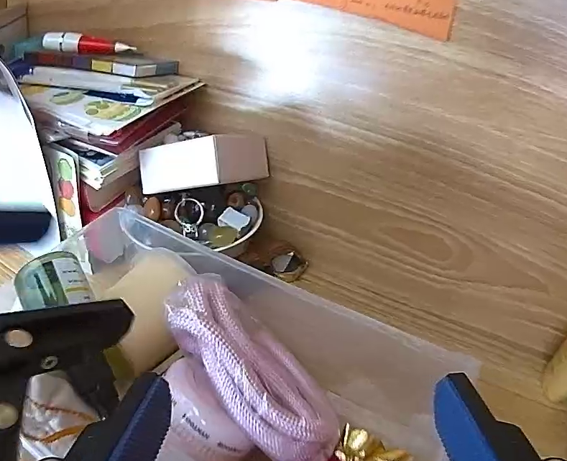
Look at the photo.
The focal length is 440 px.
What's the camera depth reading for the point seen at (x=558, y=194)?
The camera is 26.0 centimetres from the point seen at (x=558, y=194).

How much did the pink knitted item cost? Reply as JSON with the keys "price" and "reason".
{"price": null, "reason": "The photo doesn't show what the item cost, so I can't tell."}

What's the camera's distance to the surface at (x=364, y=34)?
Roughly 27.3 centimetres.

What's the camera's distance to the surface at (x=477, y=96)?
About 25.9 centimetres from the camera.

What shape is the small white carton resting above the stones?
A rectangular box shape

Please tell me the depth of the surface at (x=510, y=54) as seen from the camera.
Somewhere near 23.5 centimetres.

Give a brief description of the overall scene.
A clear plastic bin holding a bundled pink knitted item, a glass jar and other odds and ends sits in front of a wood-grain surface. Behind it are a stack of books and papers with a pen on top, and a bowl of stones and trinkets. Dark gripper parts show at the edges of the view.

